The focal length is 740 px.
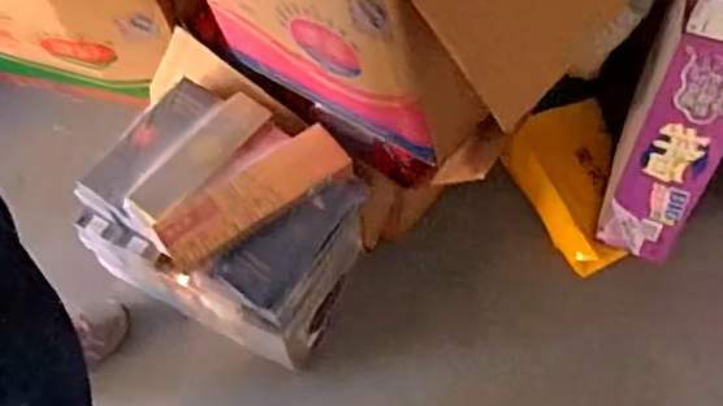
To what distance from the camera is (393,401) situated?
1.278 metres

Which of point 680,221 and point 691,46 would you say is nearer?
point 691,46

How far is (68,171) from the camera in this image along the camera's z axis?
63.15 inches

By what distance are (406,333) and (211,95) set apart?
0.537 m

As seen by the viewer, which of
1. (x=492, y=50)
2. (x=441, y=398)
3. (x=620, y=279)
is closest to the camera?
(x=492, y=50)

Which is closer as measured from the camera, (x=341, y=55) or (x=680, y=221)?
(x=341, y=55)

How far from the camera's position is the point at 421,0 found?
34.65 inches

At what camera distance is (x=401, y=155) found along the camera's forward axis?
1259 millimetres

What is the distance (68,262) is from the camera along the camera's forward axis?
5.459 feet

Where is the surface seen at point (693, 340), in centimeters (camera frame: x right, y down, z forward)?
(62.8, 25.9, 140.2)

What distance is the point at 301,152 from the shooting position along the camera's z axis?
1.197 metres

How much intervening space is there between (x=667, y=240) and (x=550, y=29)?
0.569 m

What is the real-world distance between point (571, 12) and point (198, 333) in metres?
0.784

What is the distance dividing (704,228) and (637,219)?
0.187 meters

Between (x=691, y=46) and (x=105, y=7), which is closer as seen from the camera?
(x=691, y=46)

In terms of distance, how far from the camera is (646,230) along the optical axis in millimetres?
1340

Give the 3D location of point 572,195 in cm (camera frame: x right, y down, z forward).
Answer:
(42.0, -1.4, 147.6)

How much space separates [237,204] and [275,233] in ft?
0.242

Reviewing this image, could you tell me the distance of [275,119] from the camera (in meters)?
1.233

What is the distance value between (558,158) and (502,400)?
48.7 cm

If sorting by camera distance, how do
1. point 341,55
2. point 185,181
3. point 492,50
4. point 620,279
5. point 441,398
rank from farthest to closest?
point 620,279 → point 441,398 → point 185,181 → point 341,55 → point 492,50

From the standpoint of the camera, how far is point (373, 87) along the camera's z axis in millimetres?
1052

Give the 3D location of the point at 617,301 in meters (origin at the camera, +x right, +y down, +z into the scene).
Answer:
(0.496, 0.190, 1.439)
